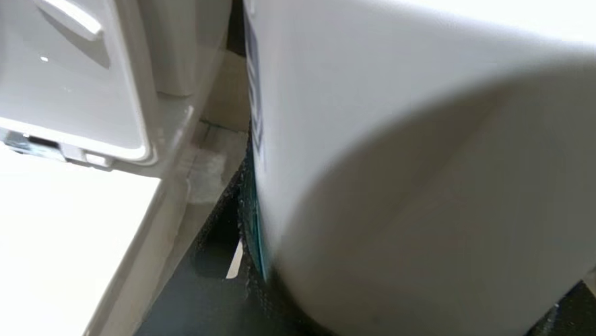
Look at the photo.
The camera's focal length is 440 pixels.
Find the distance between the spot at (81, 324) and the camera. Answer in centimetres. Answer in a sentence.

The spot at (81, 324) has a depth from the camera of 36.7 cm.

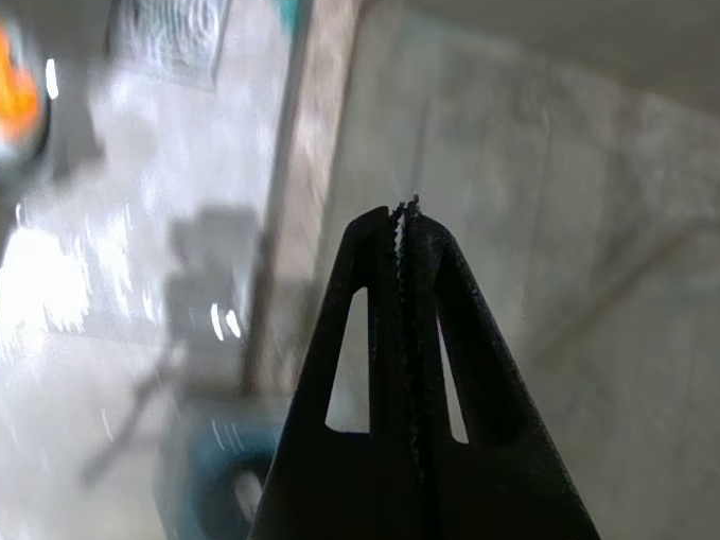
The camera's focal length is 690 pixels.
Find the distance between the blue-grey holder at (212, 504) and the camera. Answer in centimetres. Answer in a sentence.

The blue-grey holder at (212, 504) has a depth from the camera of 44.7 cm.

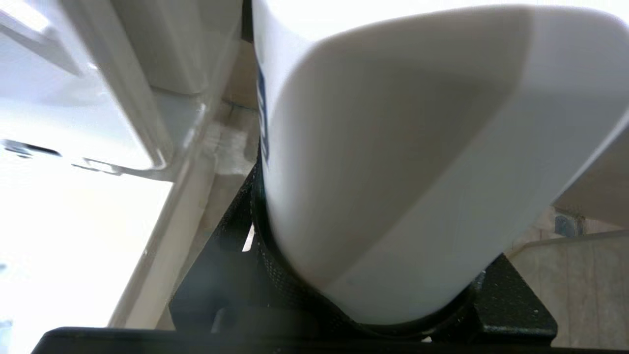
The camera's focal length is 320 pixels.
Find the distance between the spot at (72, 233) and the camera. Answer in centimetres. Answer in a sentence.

The spot at (72, 233) has a depth from the camera of 27.2 cm.

